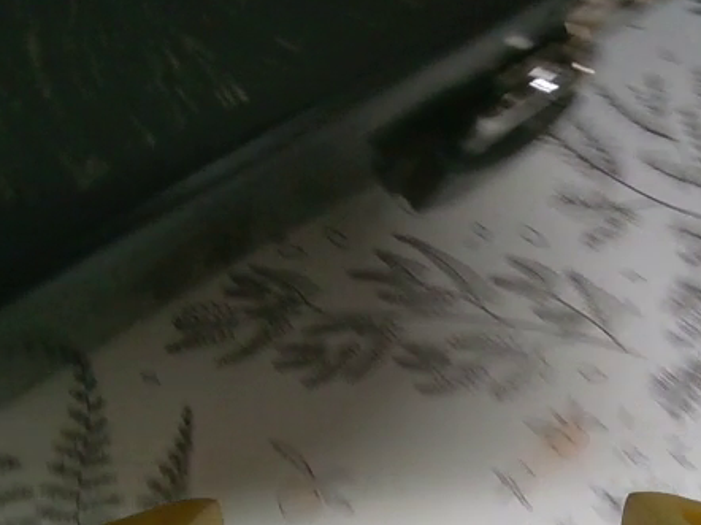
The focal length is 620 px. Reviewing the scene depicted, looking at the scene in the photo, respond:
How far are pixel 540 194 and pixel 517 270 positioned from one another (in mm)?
20

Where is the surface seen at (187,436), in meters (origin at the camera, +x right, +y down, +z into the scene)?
(-0.034, 0.037, 0.131)

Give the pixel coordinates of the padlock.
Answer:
(498, 110)

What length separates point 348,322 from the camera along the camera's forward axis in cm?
13.8

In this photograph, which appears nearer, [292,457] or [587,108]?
[292,457]

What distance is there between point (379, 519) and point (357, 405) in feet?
0.085

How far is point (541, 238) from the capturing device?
0.148 meters

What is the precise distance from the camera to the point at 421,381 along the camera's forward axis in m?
0.139

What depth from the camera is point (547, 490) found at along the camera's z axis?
141mm

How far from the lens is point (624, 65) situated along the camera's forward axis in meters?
0.157

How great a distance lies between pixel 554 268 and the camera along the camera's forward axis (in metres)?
0.148

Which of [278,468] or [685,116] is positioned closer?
[278,468]

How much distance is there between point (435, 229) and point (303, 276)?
0.033 meters

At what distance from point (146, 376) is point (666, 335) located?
0.125m

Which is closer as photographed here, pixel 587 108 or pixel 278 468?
pixel 278 468

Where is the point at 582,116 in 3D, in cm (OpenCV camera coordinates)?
(5.9, -3.7, 15.4)

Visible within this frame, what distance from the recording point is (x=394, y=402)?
13.8cm

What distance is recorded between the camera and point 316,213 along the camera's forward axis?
0.460 feet
